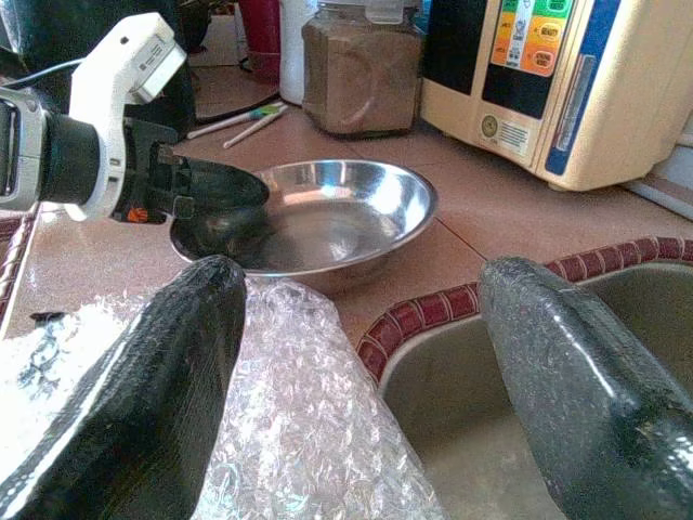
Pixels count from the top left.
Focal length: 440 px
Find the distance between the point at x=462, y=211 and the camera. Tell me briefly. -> Close to 356 millimetres.
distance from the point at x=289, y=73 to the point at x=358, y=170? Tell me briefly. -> Best guess: 308 millimetres.
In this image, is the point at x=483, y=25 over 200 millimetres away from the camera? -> Yep.
